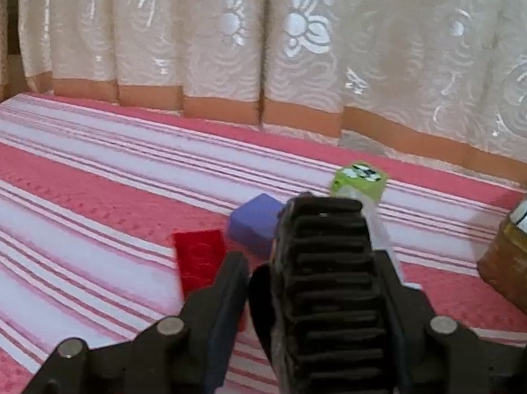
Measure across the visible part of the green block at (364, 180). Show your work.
True size ≈ 4.5 cm
Edge pixels: (334, 175), (386, 184)
Size in pixels = sqrt((386 - 334)^2 + (184 - 175)^2) = 53 px
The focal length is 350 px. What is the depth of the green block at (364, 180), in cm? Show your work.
Distance from the camera = focal length * true size / size in pixels = 350 * 4.5 / 53 = 29.7 cm
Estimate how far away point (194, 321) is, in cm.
7.9
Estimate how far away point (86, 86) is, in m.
0.390
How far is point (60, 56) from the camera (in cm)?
36.7
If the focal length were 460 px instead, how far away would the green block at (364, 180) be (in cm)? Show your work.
Distance from the camera = focal length * true size / size in pixels = 460 * 4.5 / 53 = 39.1 cm
